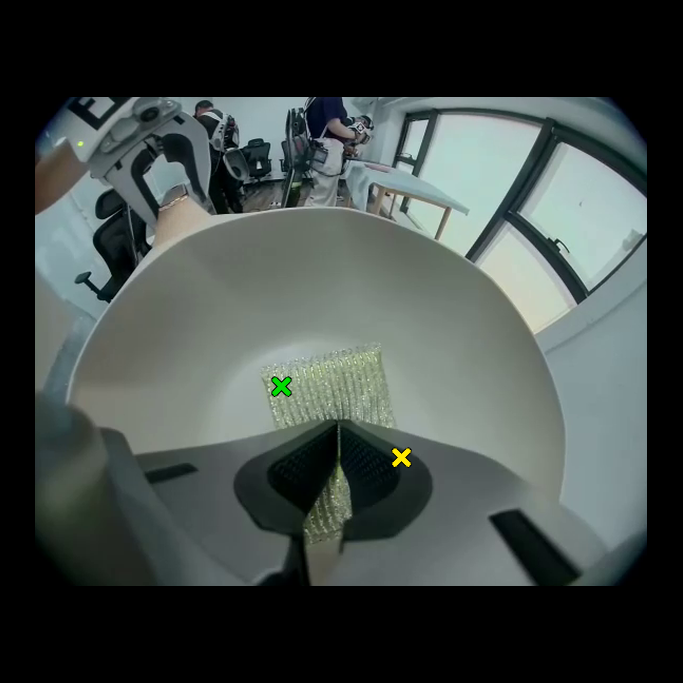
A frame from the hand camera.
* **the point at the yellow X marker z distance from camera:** 5 cm
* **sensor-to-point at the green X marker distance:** 11 cm
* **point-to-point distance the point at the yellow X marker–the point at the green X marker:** 9 cm
